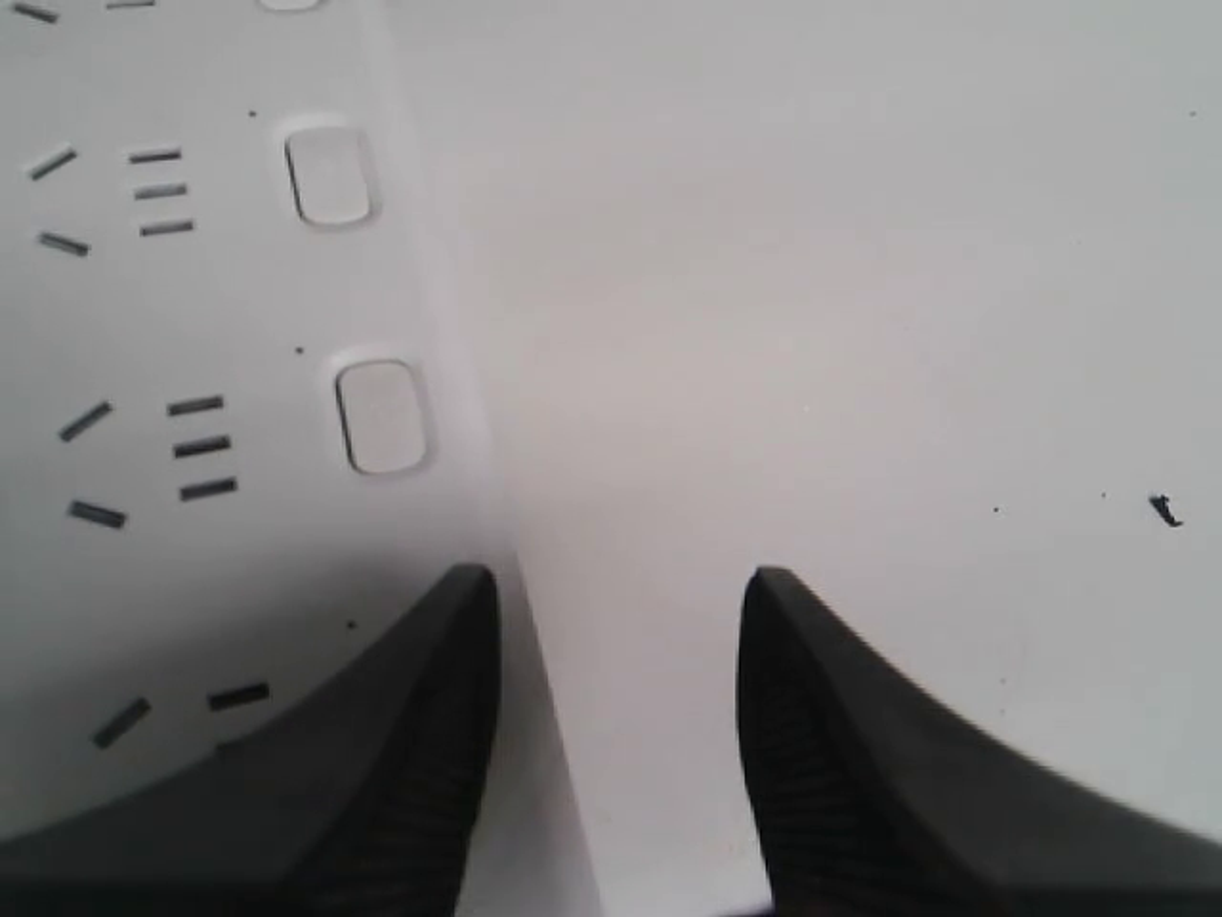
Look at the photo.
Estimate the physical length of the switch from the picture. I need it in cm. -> Roughly 1.9cm.
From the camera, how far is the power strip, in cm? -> Roughly 13.2cm.
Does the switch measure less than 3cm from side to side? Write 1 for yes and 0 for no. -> 1
